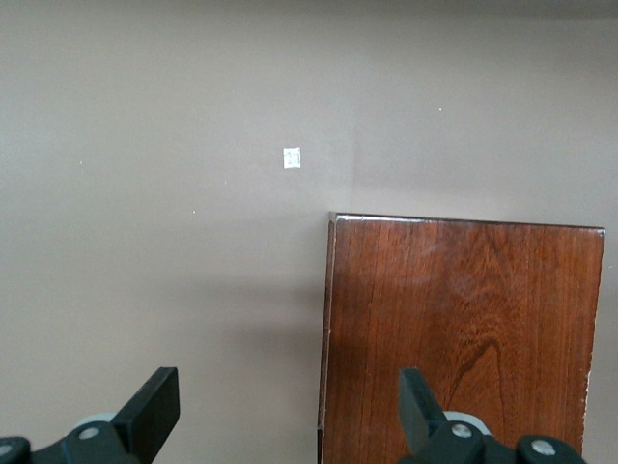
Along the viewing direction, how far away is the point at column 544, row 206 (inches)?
The camera is 22.0 in from the point at column 544, row 206.
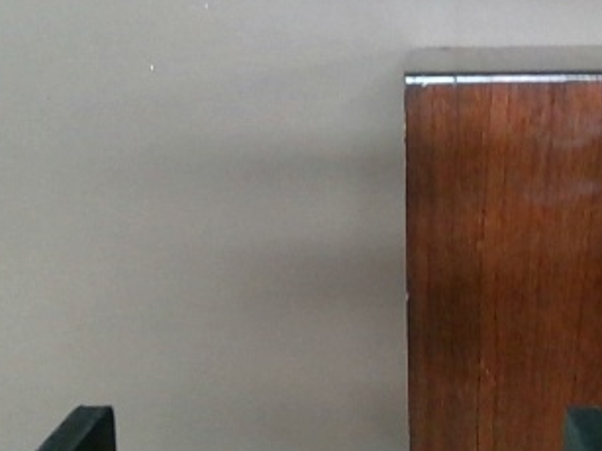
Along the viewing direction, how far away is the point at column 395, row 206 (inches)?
The camera is 23.4 in from the point at column 395, row 206.
